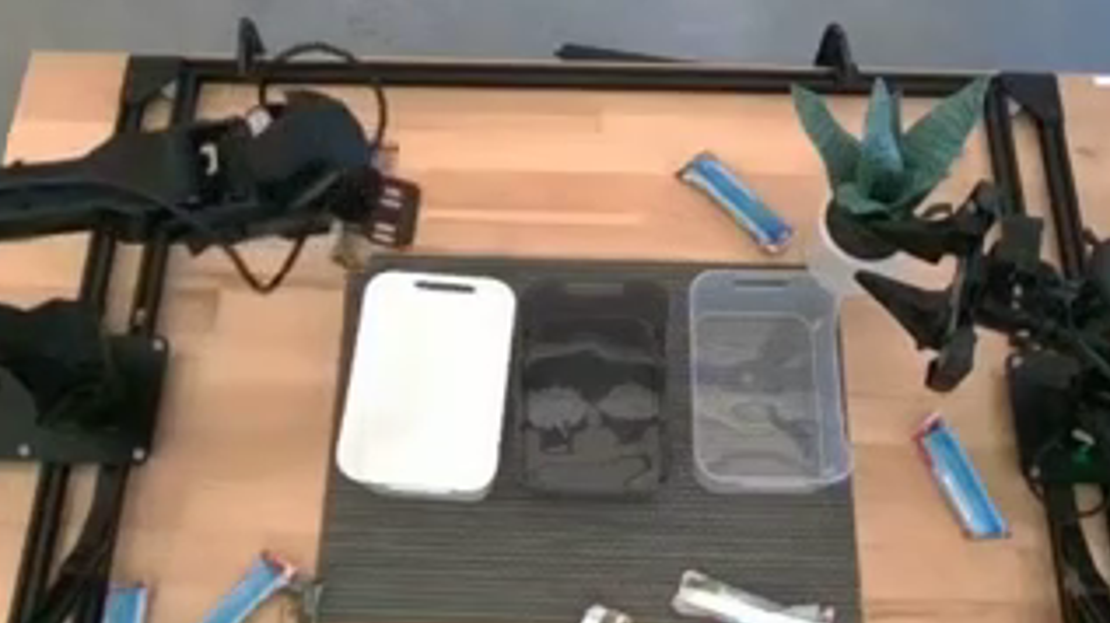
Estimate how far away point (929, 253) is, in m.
0.939
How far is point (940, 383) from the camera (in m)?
0.864
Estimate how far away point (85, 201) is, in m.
0.735
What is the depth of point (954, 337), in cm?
84.1
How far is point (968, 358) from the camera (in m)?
0.833
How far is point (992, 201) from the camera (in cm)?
91.2
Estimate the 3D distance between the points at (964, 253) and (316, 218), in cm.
52.7
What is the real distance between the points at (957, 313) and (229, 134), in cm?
57.4
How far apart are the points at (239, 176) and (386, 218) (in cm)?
13.9
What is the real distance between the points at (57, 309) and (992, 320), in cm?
75.5
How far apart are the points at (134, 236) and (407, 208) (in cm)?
21.0
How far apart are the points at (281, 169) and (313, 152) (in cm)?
2.9
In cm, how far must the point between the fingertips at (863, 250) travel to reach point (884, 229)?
2.8
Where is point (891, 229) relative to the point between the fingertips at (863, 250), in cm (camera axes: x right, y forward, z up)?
2.5, 0.6, 1.7
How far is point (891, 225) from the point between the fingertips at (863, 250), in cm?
3.2
